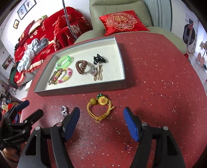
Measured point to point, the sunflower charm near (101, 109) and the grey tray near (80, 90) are 0.064 meters apart.
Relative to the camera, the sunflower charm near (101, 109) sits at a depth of 0.162 meters.
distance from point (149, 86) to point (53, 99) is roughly 0.265 meters
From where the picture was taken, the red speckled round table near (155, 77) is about 0.167 meters away.
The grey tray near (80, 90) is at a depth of 0.180 meters.
